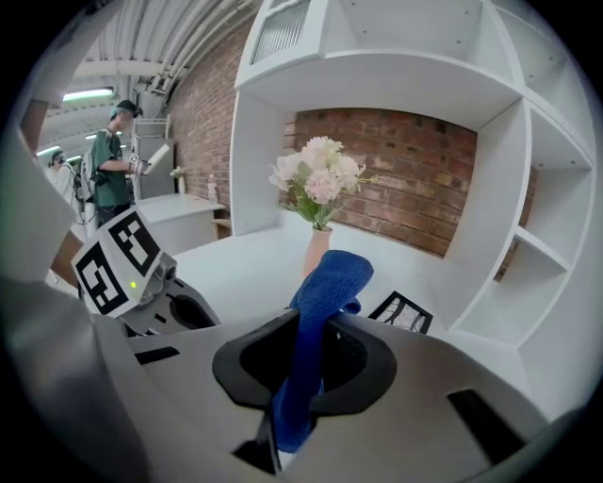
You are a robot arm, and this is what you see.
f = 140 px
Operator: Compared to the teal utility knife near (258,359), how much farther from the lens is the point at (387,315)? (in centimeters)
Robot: Not in the image
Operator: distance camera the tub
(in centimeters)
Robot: Not found
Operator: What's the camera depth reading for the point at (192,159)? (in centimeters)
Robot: 115.5 cm
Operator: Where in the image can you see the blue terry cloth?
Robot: (315,311)
